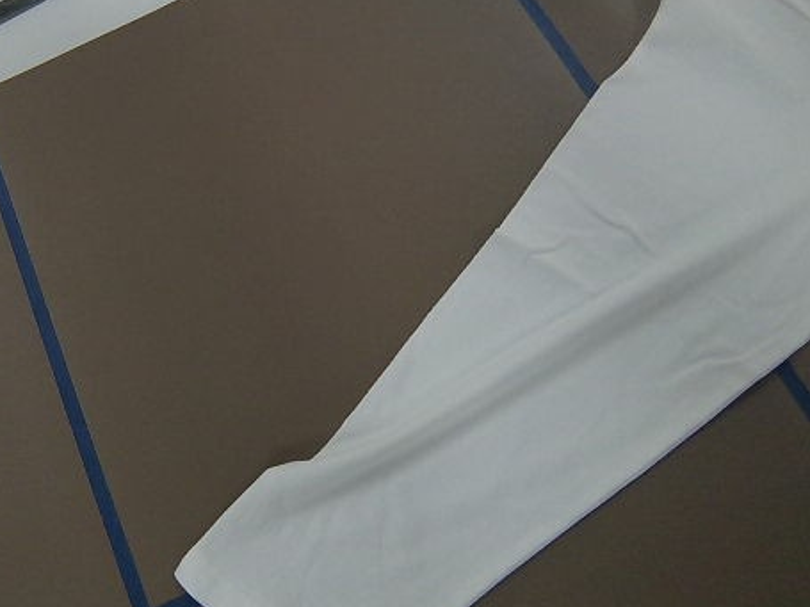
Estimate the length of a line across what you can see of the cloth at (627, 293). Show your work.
Actual span ≈ 17.2 cm
Endpoints: (518, 205), (745, 388)
Span in pixels = √((745 − 518)² + (388 − 205)²) = 292 px
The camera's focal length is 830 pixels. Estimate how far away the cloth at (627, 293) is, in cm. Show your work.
Distance = focal length × actual span / span in pixels = 830 × 17.2 / 292 = 48.9 cm
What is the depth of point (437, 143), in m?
0.56
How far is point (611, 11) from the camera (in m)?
0.58
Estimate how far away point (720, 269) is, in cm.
50.9
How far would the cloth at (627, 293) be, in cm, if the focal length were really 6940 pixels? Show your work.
Distance = focal length × actual span / span in pixels = 6940 × 17.2 / 292 = 408.8 cm
